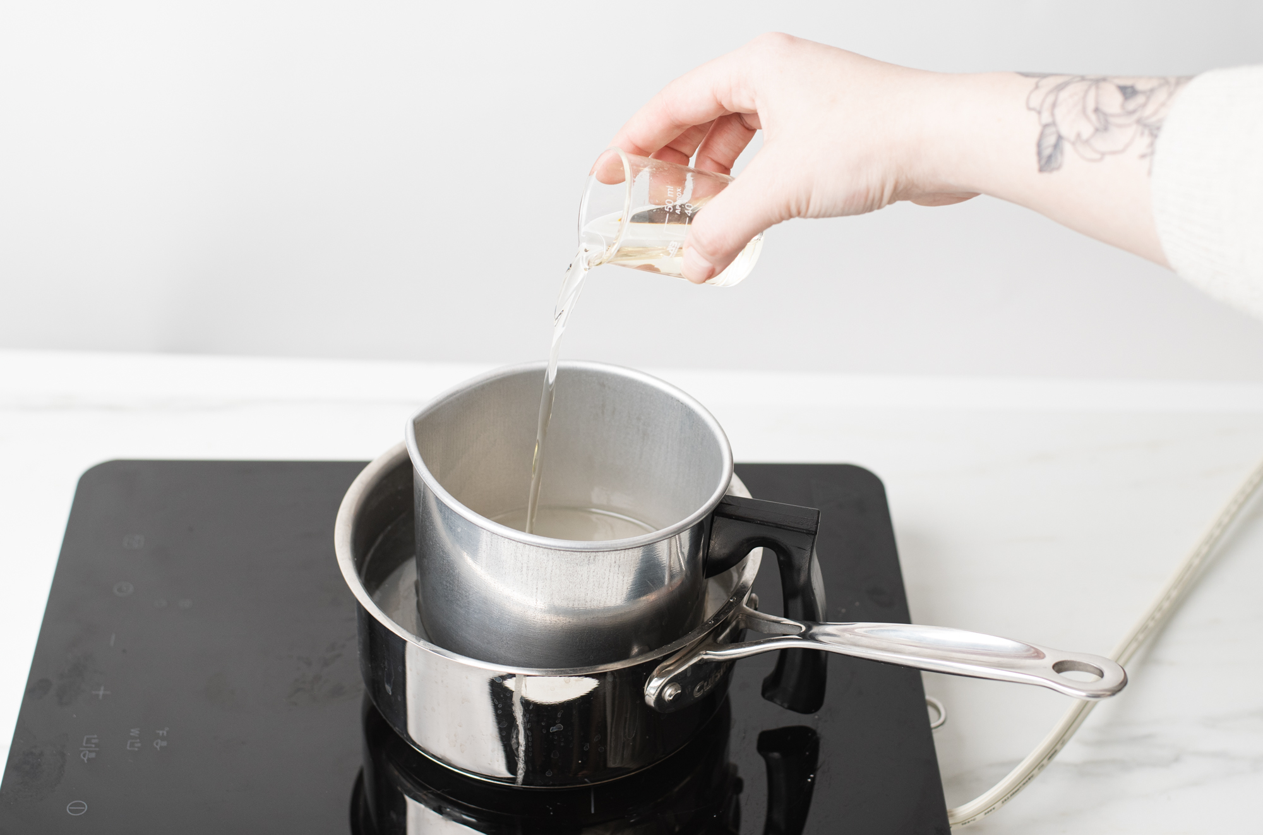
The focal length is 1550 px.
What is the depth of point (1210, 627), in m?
0.71
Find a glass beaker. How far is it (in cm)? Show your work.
Pixel: (649, 215)
Edges: (583, 192), (758, 251)
Size in pixels = √((758 − 583)² + (251 − 192)²) = 185 px
True size ≈ 7.2 cm
Depth = focal length × true size ÷ size in pixels = 1550 × 7.2 ÷ 185 = 60.3 cm
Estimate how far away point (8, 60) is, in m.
0.75
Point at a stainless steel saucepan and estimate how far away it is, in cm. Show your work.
Pixel: (644, 681)
Edges: (360, 649), (1124, 674)
Size in pixels = √((1124 − 360)² + (674 − 649)²) = 764 px
True size ≈ 27.5 cm
Depth = focal length × true size ÷ size in pixels = 1550 × 27.5 ÷ 764 = 55.8 cm
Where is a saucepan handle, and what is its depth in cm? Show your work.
Pixel: (891, 650)
Edges: (660, 666), (1123, 669)
Size in pixels = √((1123 − 660)² + (669 − 666)²) = 463 px
True size ≈ 16.1 cm
Depth = focal length × true size ÷ size in pixels = 1550 × 16.1 ÷ 463 = 53.9 cm
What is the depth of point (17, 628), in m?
0.66
